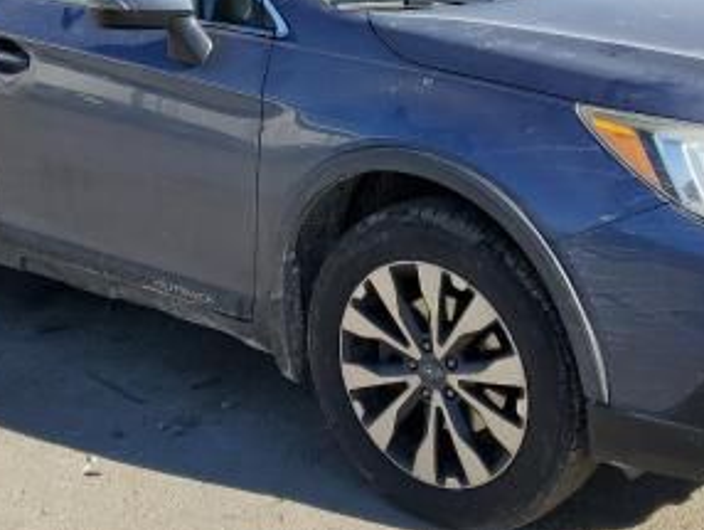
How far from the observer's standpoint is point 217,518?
10.3 feet

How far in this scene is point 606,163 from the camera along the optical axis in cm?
251

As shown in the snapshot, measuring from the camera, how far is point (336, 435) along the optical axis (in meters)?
3.14

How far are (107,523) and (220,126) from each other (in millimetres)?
1031

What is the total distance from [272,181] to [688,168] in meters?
1.08

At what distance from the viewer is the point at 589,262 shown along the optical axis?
253cm

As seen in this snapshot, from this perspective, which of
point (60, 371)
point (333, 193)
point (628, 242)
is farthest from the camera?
point (60, 371)

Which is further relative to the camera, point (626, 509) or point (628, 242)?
point (626, 509)

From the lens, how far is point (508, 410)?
9.10ft

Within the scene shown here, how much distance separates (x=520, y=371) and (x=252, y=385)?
4.46 ft

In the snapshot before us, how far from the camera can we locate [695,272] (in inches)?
95.0

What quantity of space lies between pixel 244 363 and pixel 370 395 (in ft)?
3.54

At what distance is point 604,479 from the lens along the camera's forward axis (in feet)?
10.4

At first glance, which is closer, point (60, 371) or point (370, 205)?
point (370, 205)

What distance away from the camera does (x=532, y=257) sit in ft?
8.53

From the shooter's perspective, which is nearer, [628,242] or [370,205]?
[628,242]

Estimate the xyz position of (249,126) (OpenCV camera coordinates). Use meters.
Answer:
(-0.26, -0.35, 3.09)

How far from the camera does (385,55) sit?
287 centimetres

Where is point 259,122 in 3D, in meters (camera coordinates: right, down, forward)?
(-0.23, -0.36, 3.07)

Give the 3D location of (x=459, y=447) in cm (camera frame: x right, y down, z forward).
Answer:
(25, 42, 288)

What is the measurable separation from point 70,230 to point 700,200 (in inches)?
78.4

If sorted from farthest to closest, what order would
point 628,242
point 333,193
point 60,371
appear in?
point 60,371 → point 333,193 → point 628,242

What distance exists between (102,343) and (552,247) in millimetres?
2179
